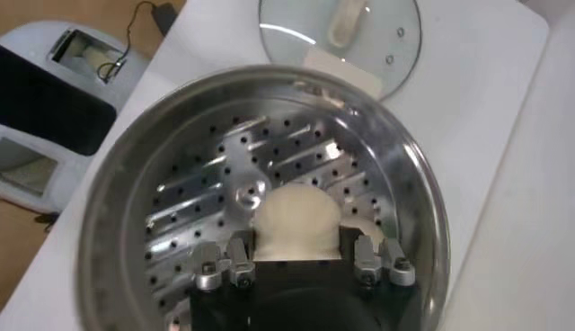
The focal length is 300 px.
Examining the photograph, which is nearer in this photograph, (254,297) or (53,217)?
(254,297)

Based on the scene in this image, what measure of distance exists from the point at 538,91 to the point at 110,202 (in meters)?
0.72

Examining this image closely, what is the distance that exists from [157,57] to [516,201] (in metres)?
0.65

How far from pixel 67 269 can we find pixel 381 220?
421 millimetres

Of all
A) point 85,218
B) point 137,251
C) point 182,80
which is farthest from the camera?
point 182,80

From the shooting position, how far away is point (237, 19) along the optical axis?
471 mm

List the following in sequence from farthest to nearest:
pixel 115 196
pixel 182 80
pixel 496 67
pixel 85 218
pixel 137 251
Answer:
pixel 496 67 → pixel 182 80 → pixel 137 251 → pixel 115 196 → pixel 85 218

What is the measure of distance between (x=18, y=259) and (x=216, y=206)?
1176mm

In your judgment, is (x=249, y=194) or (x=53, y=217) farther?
(x=53, y=217)

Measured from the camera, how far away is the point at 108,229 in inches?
9.67

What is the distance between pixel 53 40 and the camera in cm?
91.6

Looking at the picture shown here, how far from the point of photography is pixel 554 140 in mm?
548

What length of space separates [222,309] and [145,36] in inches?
51.57

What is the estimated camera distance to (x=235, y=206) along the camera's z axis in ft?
0.99

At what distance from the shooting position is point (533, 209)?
53.2 cm

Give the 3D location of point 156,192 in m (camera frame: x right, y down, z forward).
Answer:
(-0.130, 0.021, 0.289)

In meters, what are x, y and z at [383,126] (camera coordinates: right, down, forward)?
(0.083, -0.039, 0.263)

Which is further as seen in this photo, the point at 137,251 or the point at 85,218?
the point at 137,251

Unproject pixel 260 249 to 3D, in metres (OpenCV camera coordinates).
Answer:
(-0.021, 0.058, 0.217)

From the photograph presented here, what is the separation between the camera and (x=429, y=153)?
1.666 feet

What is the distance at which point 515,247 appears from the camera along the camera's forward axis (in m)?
0.52

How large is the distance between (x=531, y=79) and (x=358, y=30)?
1.164 ft

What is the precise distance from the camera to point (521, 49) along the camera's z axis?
0.56 m
